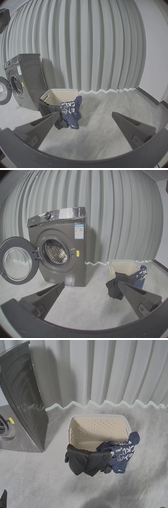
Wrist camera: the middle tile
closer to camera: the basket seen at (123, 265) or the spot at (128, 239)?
The basket seen at (123, 265) is closer.
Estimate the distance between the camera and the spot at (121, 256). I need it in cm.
Maybe 106.4 centimetres.
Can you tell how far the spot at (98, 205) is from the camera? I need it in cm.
The spot at (98, 205) sits about 70.8 centimetres away.
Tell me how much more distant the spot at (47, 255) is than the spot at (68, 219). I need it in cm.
Roughly 22.8 centimetres farther from the camera.
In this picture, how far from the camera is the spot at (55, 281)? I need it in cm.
Estimated at 67.1 centimetres.
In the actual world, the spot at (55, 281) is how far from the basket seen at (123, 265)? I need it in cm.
About 90.6 centimetres, straight-line.
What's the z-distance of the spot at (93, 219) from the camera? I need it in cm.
84.3 centimetres from the camera.
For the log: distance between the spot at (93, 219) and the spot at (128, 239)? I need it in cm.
That's roughly 81.2 centimetres.
